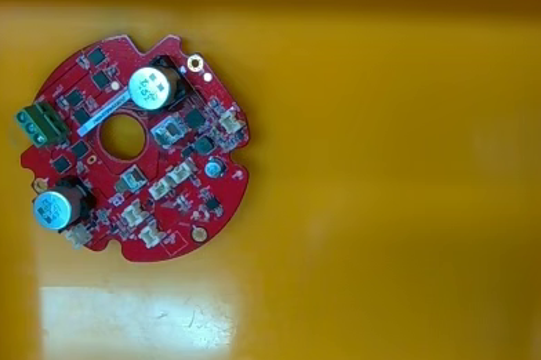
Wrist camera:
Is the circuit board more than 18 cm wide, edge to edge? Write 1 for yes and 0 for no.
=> 0
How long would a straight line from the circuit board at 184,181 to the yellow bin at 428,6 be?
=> 11.8 cm
